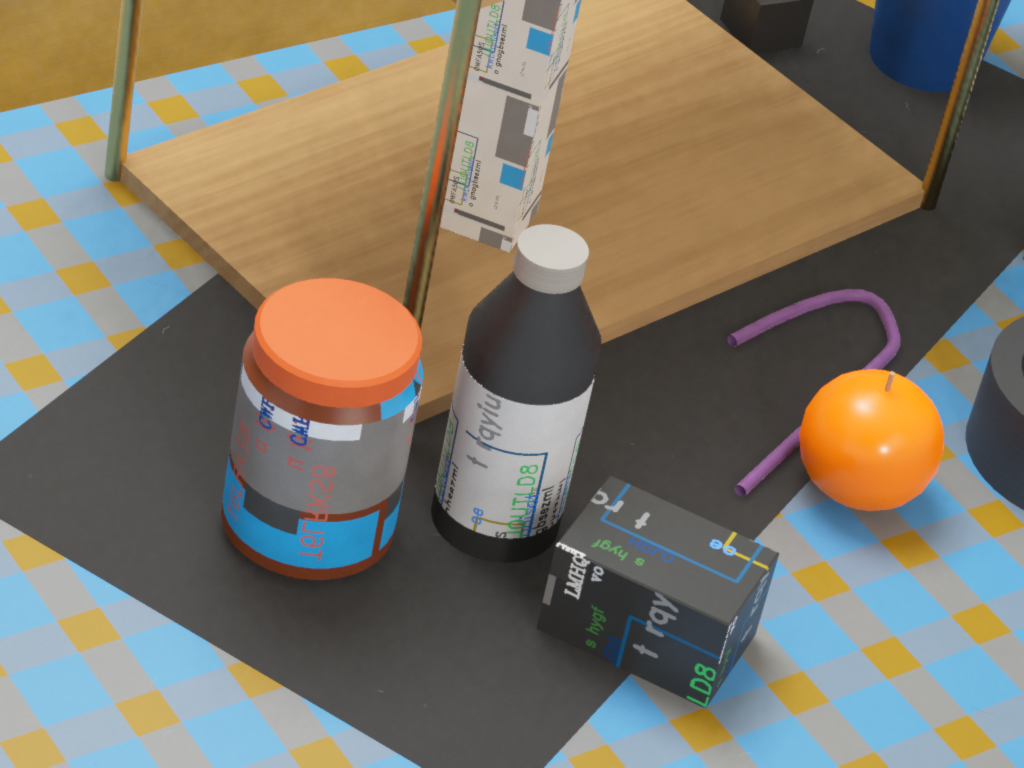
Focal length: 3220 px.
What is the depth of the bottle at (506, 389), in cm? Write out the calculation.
Actual size ≈ 5.7 cm
Edges: (456, 379), (587, 406)
Size in pixels = √((587 − 456)² + (406 − 379)²) = 134 px
Distance = focal length × actual size ÷ size in pixels = 3220 × 5.7 ÷ 134 = 137.0 cm
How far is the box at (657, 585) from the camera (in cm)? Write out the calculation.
Actual size ≈ 7.2 cm
Edges: (620, 667), (691, 513)
Size in pixels = √((691 − 620)² + (667 − 513)²) = 170 px
Distance = focal length × actual size ÷ size in pixels = 3220 × 7.2 ÷ 170 = 136.4 cm
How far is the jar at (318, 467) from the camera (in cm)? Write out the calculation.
Actual size ≈ 12.9 cm
Edges: (303, 578), (345, 280)
Size in pixels = √((345 − 303)² + (578 − 280)²) = 301 px
Distance = focal length × actual size ÷ size in pixels = 3220 × 12.9 ÷ 301 = 138.0 cm
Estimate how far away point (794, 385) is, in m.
1.543
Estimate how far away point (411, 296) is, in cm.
141.1
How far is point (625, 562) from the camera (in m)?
1.353
